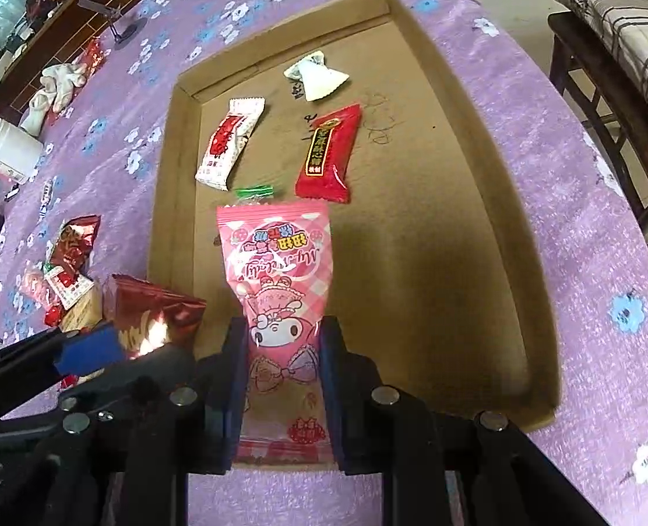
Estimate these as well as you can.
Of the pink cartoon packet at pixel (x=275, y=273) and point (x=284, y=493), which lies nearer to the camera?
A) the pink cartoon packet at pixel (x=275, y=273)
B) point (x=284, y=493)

A)

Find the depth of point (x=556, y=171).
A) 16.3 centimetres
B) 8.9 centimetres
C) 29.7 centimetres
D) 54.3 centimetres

A)

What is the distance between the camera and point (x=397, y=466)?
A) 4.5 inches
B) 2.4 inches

B)

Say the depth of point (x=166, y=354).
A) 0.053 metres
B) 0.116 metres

B)

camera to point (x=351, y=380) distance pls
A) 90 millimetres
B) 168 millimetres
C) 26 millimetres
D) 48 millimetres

A)

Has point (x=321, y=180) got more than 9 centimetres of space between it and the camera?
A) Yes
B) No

A)

